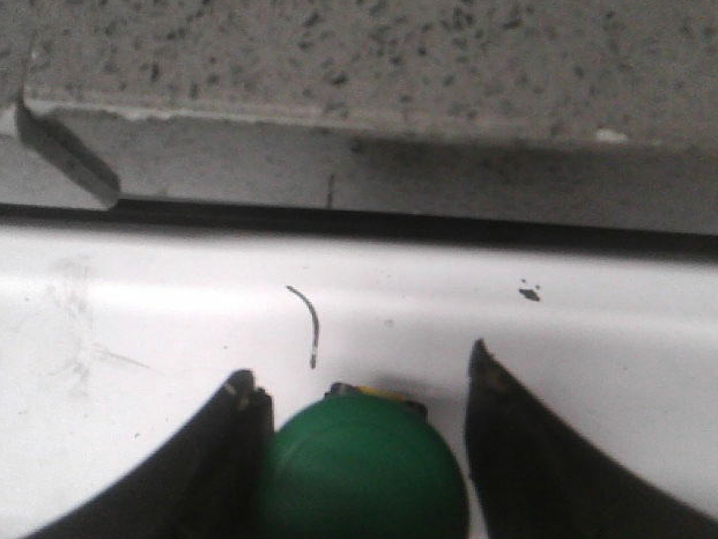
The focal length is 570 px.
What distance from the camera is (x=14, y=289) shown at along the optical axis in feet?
0.612

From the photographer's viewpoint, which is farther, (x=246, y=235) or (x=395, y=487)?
(x=246, y=235)

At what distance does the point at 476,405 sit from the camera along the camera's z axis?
100 mm

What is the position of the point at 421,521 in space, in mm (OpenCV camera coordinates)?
(10, 41, 95)

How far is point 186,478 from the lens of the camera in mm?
75

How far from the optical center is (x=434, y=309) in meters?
0.184

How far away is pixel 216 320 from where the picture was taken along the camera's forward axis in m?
0.184

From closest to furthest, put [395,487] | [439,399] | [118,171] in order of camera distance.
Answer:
1. [395,487]
2. [118,171]
3. [439,399]

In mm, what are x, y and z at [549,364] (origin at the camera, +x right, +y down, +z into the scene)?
(59, 30, 180)

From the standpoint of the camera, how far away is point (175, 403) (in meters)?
0.178

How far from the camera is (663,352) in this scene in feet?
0.591

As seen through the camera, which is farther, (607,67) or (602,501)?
(607,67)

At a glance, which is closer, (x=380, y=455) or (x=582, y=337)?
(x=380, y=455)

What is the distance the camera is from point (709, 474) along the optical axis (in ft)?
0.564

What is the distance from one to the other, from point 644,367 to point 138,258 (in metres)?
0.165

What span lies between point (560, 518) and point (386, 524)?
0.118 feet

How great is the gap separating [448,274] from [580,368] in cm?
5.0

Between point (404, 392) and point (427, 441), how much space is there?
7.8cm

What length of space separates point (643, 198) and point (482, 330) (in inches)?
3.01

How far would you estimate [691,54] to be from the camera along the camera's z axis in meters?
0.098

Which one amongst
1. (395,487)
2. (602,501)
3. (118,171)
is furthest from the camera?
(118,171)

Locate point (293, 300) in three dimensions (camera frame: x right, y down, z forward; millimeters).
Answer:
(-21, 10, 185)

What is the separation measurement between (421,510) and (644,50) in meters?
0.087
